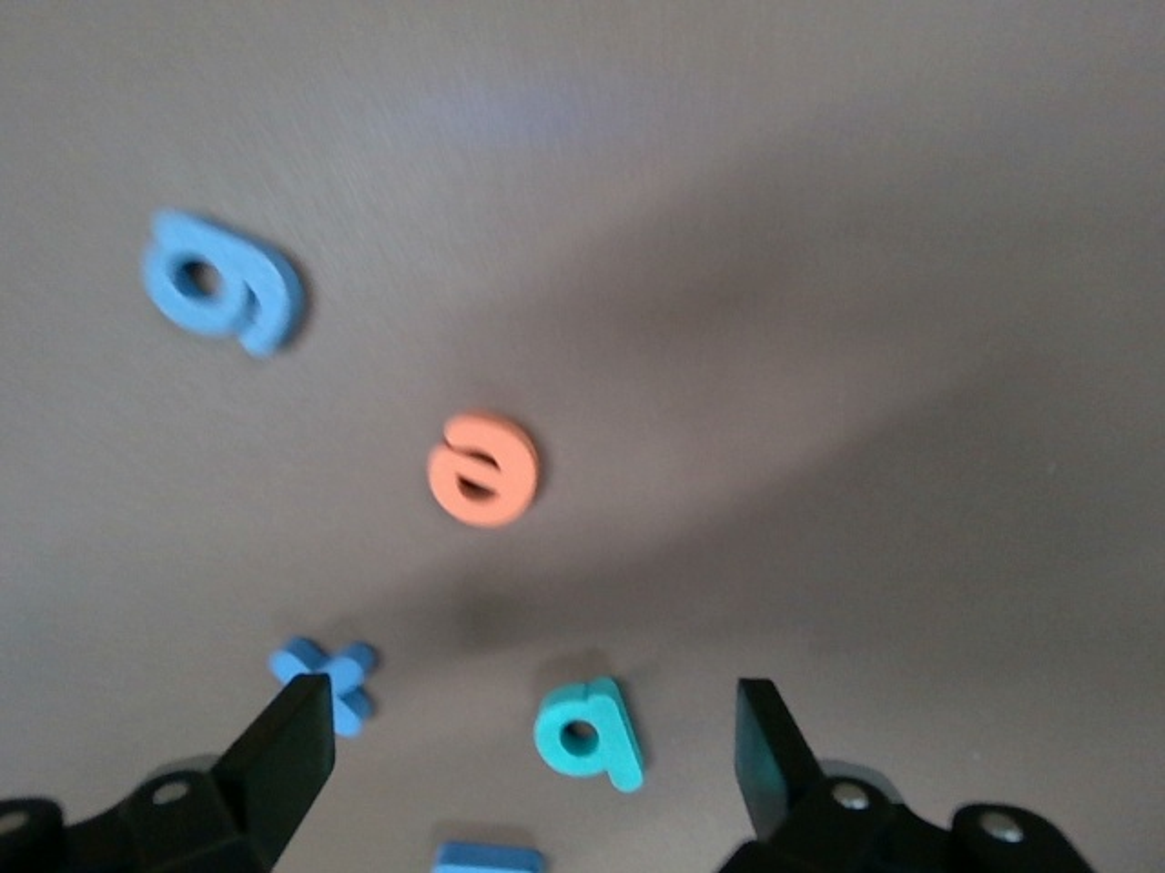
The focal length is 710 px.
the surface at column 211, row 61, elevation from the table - 0.0 cm
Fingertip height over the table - 2.3 cm
